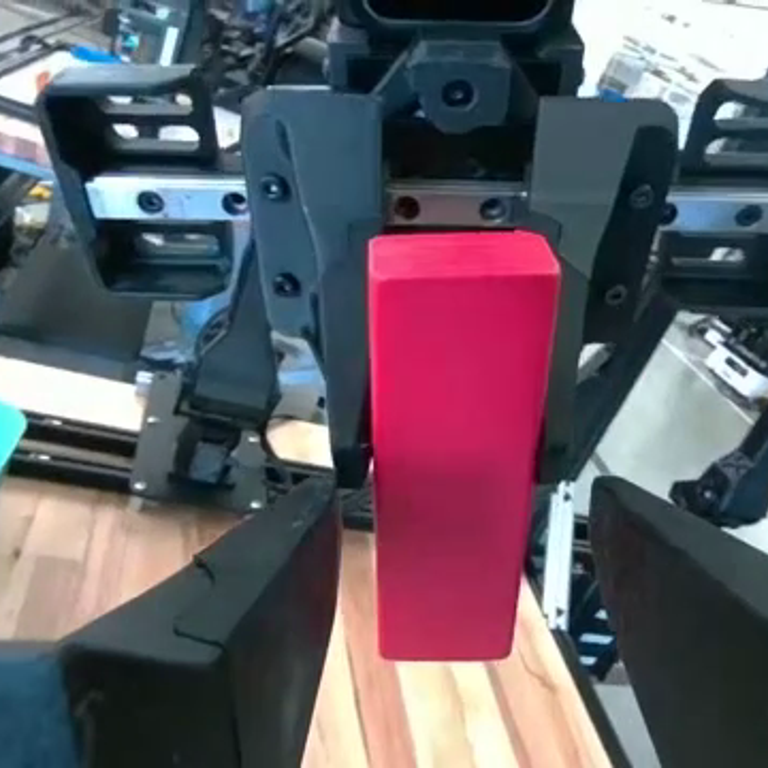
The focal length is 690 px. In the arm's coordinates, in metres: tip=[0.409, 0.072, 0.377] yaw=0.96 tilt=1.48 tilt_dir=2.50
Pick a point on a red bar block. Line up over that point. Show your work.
Red bar block: at (466, 284)
Where the gripper would land: (480, 511)
Error right in the image ≈ -0.016 m
Error up in the image ≈ -0.003 m
Image right, in the arm's axes = (cos(yaw), sin(yaw)) = (cos(0.96), sin(0.96)) = (0.574, 0.819)
Image up, in the arm's axes = (-sin(yaw), cos(yaw)) = (-0.819, 0.574)
Move = error right × image right + error up × image up = -0.016 × (0.574, 0.819) + (-0.003) × (-0.819, 0.574) = (-0.007, -0.015) m
New position = tip + move = (0.409, 0.072) + (-0.007, -0.015) = (0.402, 0.057) m
Length of the move = √((-0.007)² + (-0.015)²) = 0.017 m
Lined up before moving (within 0.02 m)? 0.017 < 0.02, so yes
